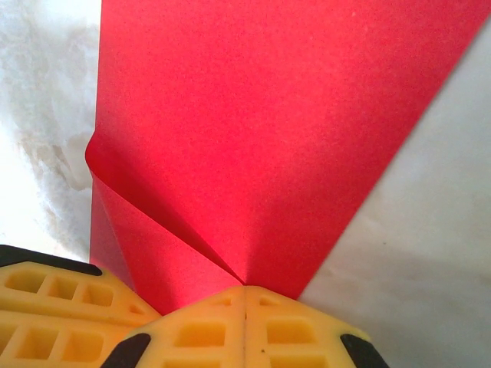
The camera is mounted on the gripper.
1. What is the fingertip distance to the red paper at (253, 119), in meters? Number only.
0.056
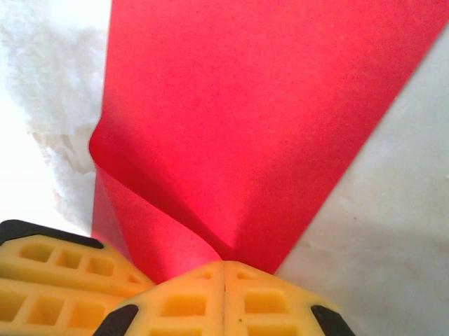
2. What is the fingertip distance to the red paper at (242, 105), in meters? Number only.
0.056
